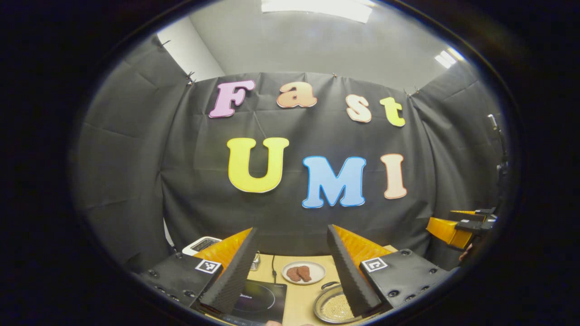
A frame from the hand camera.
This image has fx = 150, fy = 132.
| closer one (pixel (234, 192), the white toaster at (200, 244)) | the white toaster at (200, 244) |
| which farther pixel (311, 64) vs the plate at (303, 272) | pixel (311, 64) |
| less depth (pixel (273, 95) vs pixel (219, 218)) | pixel (219, 218) |
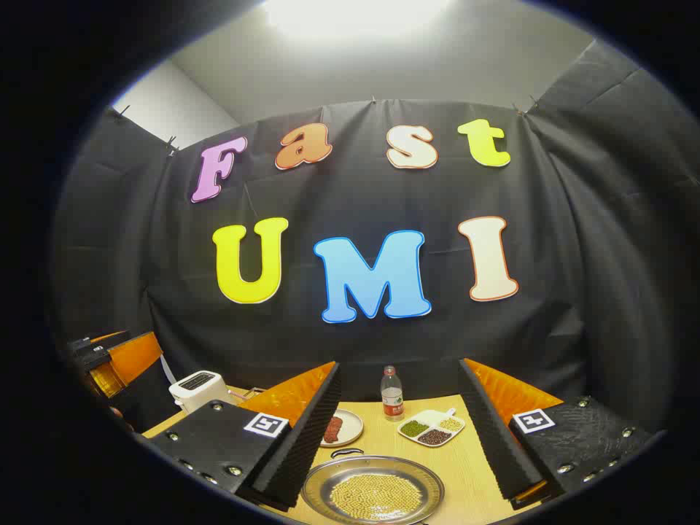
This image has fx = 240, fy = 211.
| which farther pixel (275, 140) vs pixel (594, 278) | pixel (275, 140) |
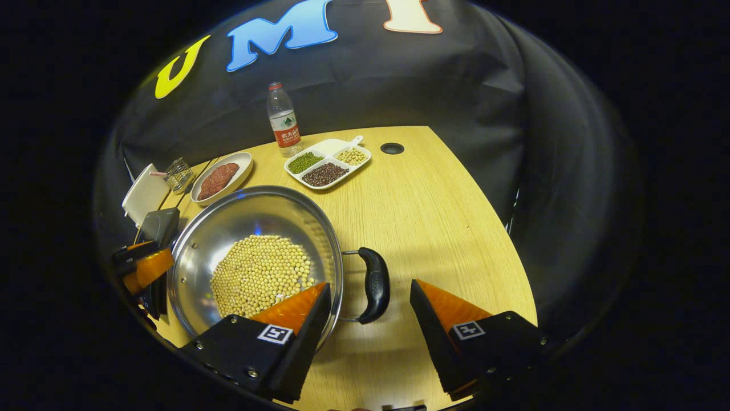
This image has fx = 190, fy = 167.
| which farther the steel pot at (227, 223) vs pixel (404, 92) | pixel (404, 92) |
